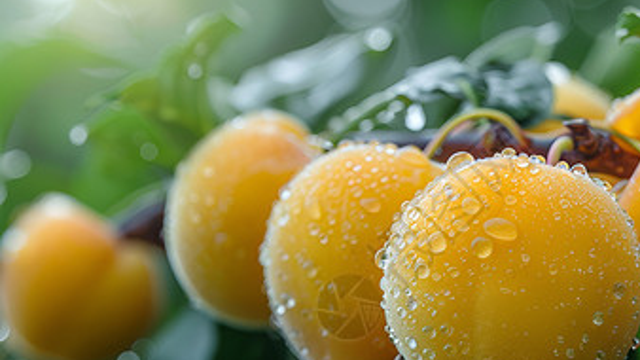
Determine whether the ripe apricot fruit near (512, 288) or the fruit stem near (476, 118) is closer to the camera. The ripe apricot fruit
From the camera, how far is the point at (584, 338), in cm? 23.9 centimetres
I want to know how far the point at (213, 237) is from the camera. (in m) 0.308 metres
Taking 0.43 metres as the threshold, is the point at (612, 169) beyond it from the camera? No
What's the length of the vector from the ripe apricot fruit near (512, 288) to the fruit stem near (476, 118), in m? 0.061 metres
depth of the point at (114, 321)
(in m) 0.408 metres
